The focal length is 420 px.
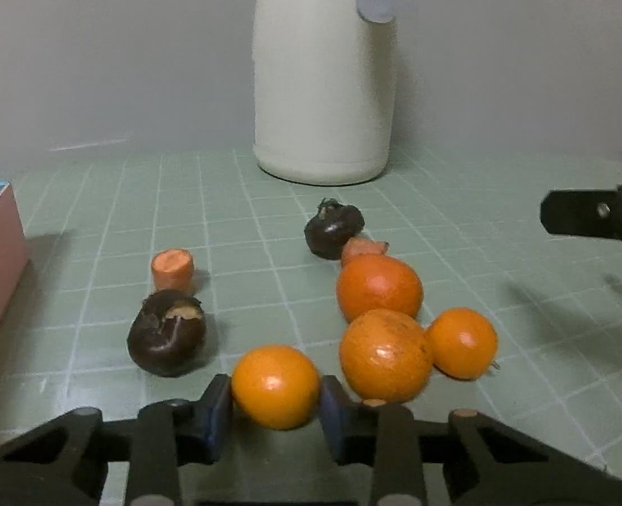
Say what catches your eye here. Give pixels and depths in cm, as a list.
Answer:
- larger orange (385, 355): 14.8 cm
- green grid mat (542, 355): 19.3 cm

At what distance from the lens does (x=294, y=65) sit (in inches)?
12.06

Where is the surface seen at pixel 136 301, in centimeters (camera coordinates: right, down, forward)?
(-9.4, 2.5, 21.4)

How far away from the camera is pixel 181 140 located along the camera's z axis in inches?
17.78

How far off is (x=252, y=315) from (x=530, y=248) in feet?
0.709

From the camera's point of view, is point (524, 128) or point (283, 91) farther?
point (524, 128)

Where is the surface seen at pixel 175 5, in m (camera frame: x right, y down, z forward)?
(-0.138, -0.267, 0.377)

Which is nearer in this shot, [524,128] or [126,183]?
[126,183]

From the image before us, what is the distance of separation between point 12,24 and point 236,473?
49.3 cm

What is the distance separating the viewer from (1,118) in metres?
0.375

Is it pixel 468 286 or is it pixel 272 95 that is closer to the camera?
pixel 468 286

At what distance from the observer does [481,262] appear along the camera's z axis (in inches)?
10.52

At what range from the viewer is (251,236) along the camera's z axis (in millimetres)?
278

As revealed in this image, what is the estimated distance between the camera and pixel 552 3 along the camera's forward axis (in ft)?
1.500

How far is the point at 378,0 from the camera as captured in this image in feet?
0.797

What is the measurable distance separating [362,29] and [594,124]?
529 millimetres

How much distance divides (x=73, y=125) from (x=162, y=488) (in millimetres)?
464

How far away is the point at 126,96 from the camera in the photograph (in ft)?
1.350
